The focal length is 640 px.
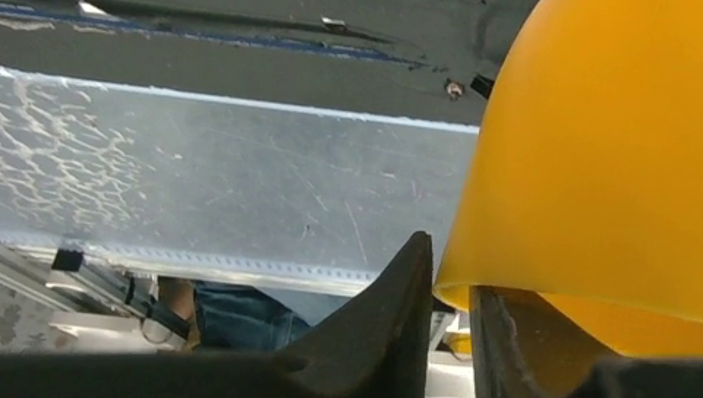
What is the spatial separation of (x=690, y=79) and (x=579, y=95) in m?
0.02

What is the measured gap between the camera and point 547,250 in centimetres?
9.6

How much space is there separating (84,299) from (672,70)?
2.899ft

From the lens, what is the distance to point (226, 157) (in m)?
0.48

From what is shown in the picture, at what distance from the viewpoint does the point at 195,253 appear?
70.7cm

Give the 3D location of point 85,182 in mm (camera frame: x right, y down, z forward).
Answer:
(-216, -15, 564)

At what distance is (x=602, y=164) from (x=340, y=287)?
0.66 metres

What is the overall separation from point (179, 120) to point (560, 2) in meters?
0.36

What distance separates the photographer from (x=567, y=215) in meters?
0.10

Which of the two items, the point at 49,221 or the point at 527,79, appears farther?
the point at 49,221

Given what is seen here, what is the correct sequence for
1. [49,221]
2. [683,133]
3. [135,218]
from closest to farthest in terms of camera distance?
1. [683,133]
2. [135,218]
3. [49,221]

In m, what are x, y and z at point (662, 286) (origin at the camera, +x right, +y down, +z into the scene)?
(0.045, 0.013, 0.087)

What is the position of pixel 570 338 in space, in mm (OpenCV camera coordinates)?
(29, 19, 82)

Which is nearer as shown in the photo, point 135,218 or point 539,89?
point 539,89

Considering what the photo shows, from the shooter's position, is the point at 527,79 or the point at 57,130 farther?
the point at 57,130

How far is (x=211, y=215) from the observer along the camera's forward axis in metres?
0.59

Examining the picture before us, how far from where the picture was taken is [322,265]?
2.221 feet

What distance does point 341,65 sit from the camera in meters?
0.34

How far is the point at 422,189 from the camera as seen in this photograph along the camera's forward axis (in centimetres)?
47.7

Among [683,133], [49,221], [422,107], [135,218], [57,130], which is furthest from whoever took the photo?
[49,221]

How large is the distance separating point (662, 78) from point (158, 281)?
38.02 inches

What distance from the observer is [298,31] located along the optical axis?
326 millimetres

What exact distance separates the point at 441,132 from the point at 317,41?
107 mm
